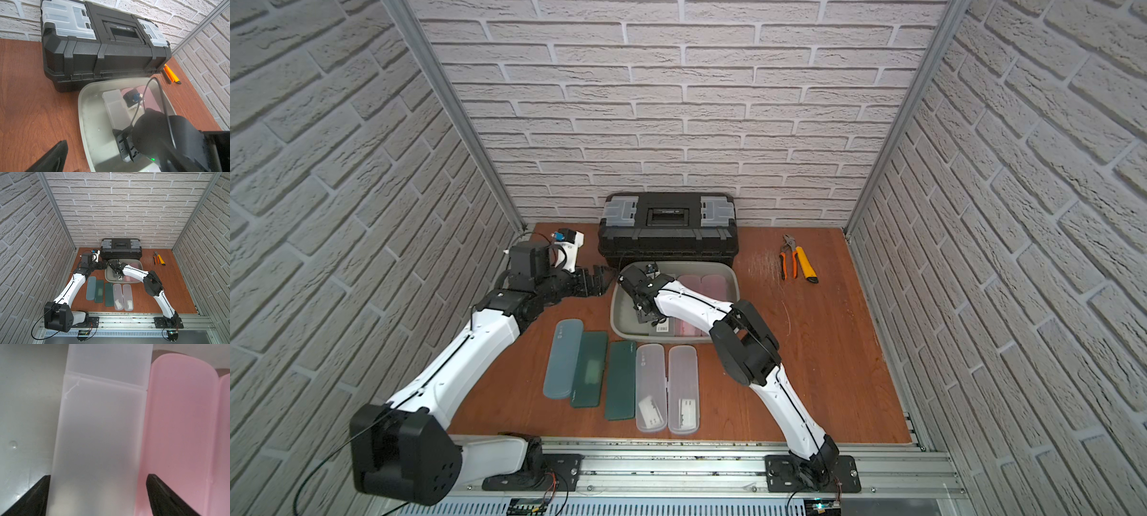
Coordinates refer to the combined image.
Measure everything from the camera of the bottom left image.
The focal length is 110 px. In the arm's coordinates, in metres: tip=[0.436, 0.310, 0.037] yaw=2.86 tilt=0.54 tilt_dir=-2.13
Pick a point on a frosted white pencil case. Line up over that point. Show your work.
Frosted white pencil case: pixel (98, 432)
Where the gripper would land: (100, 476)
Offset right in the image: about -0.002 m
Offset up in the image: about 0.040 m
Image right, in the arm's axes = (cos(yaw), sin(yaw)) = (cos(2.86), sin(2.86)) = (-0.961, 0.278)
Image up, in the arm's axes = (-sin(yaw), cos(yaw)) = (-0.278, -0.961)
Move = offset right * image right + offset up * image up = -0.002 * (-0.961, 0.278) + 0.040 * (-0.278, -0.961) = (-0.009, -0.039) m
New position = tip + move = (0.436, 0.310) + (-0.009, -0.039) = (0.427, 0.271) m
Distance to move = sqrt((-0.009)^2 + (-0.039)^2) = 0.040 m
Lined up already (within 0.02 m)? 0.040 >= 0.02, so no
